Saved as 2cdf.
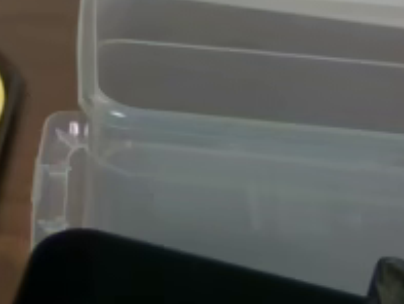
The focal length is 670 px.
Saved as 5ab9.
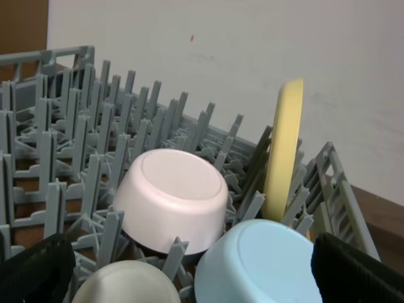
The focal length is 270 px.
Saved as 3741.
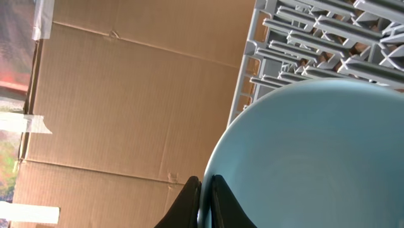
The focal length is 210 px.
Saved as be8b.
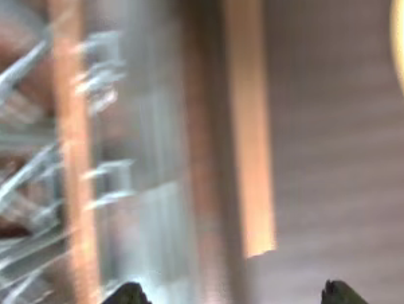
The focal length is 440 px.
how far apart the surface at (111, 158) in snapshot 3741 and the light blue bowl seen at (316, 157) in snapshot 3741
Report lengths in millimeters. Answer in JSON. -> {"answer_mm": 579}
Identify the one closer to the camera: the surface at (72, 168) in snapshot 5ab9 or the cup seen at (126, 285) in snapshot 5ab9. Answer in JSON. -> {"answer": "cup seen at (126, 285) in snapshot 5ab9"}
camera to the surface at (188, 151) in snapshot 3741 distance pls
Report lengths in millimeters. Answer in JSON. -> {"answer_mm": 616}
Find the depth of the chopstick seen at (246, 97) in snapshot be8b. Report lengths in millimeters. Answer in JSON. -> {"answer_mm": 241}
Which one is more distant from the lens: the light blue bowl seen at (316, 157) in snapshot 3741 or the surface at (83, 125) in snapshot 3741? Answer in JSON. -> {"answer": "surface at (83, 125) in snapshot 3741"}
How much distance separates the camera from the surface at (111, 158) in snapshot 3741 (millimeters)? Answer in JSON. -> {"answer_mm": 583}
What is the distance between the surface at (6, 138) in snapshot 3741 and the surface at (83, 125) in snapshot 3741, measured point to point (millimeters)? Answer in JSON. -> {"answer_mm": 193}
